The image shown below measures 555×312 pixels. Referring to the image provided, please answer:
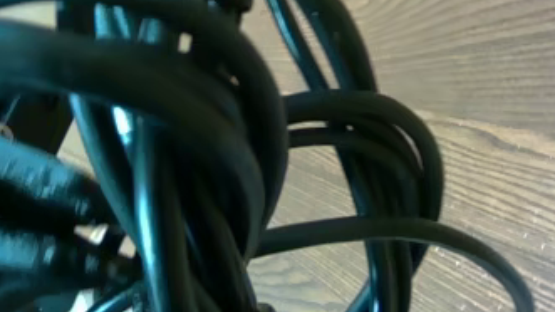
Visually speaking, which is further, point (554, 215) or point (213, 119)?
point (554, 215)

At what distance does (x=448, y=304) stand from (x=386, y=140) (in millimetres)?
274

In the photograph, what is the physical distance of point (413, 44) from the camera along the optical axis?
0.497m

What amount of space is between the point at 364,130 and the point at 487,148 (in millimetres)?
299

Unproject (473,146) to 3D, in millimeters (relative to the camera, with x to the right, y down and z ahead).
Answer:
(136, -7, 394)

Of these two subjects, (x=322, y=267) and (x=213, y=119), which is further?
(x=322, y=267)

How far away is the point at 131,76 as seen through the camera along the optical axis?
6.6cm

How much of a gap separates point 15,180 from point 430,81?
41.4 cm

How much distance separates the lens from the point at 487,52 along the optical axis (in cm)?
42.2

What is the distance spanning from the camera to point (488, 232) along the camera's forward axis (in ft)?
1.167

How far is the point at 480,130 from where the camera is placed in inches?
15.58

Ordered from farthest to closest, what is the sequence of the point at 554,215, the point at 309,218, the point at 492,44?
the point at 309,218 > the point at 492,44 > the point at 554,215

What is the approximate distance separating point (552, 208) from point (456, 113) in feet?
0.368

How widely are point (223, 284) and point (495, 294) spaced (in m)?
0.294

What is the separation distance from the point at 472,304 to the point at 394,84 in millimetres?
214

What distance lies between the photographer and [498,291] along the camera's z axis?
33.4cm

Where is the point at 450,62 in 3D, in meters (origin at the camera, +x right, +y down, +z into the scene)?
(0.138, -0.075, 0.448)

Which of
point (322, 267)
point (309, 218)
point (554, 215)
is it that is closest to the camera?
point (554, 215)

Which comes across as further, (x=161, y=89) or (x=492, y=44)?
(x=492, y=44)

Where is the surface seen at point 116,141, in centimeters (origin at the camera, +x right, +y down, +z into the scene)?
(-2.2, -0.2, 7.3)

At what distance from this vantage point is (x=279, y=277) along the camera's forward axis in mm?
502

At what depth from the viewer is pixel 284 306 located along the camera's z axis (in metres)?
0.480

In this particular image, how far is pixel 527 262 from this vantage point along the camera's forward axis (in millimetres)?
328
